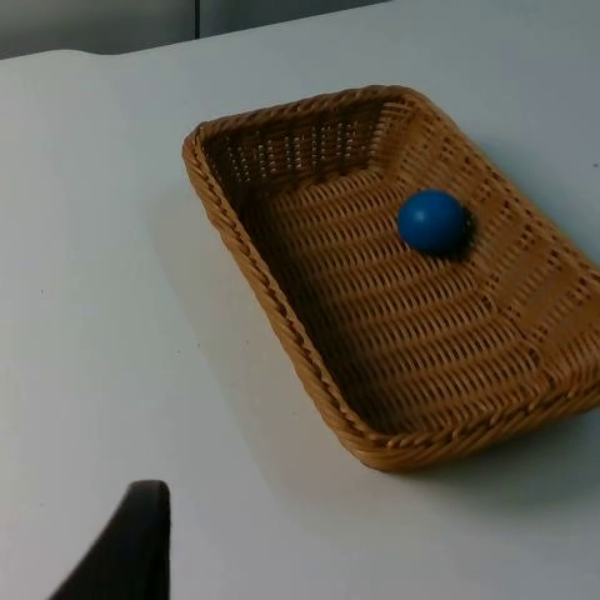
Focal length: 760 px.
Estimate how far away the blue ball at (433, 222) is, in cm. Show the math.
True size ~ 4.5 cm
Opposite edges: (398, 222), (466, 222)
Apparent size = 466 - 398 = 68 px
Depth = focal length * true size / apparent size = 760 * 4.5 / 68 = 50.3 cm
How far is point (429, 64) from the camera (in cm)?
73.5
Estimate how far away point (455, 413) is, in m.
0.461
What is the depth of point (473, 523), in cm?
42.4
